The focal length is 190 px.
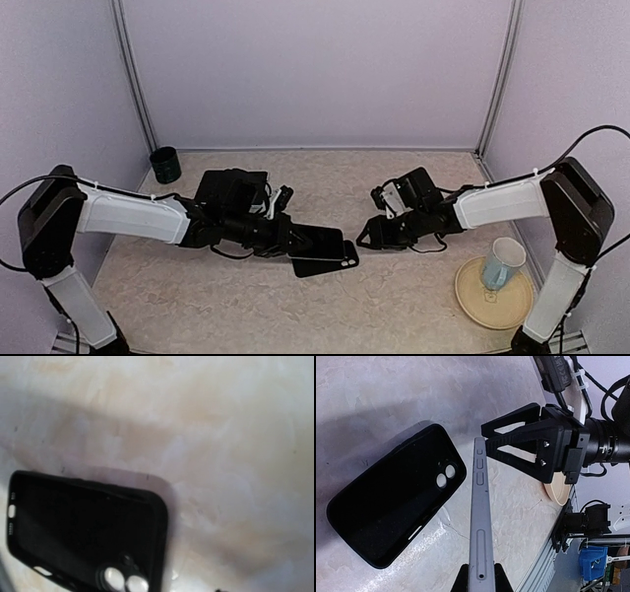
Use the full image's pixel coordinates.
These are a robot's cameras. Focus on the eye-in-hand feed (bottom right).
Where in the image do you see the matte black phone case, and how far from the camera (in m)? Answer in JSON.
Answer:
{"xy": [396, 495], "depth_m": 0.168}

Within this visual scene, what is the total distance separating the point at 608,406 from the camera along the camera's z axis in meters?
0.479

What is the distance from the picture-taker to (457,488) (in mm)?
222

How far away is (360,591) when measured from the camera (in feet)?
0.415

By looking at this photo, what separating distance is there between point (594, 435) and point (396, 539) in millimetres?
232

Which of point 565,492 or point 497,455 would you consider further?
point 565,492

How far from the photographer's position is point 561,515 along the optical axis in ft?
1.635

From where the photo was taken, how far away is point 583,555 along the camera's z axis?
2.196 feet

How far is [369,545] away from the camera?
0.141 metres

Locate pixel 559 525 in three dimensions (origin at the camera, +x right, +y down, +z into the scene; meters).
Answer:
(0.236, 0.140, 0.470)

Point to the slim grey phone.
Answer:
[480,525]

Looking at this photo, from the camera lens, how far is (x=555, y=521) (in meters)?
0.473

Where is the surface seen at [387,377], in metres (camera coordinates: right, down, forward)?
(-0.092, -0.103, 0.172)

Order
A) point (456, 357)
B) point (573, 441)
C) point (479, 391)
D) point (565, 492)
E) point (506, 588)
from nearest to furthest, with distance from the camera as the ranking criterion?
1. point (506, 588)
2. point (573, 441)
3. point (456, 357)
4. point (479, 391)
5. point (565, 492)

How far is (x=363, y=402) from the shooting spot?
0.501 ft

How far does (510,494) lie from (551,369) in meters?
0.213

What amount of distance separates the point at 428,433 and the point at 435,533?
0.356 ft

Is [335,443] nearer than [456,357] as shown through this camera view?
Yes

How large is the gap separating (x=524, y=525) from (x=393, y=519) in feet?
0.834
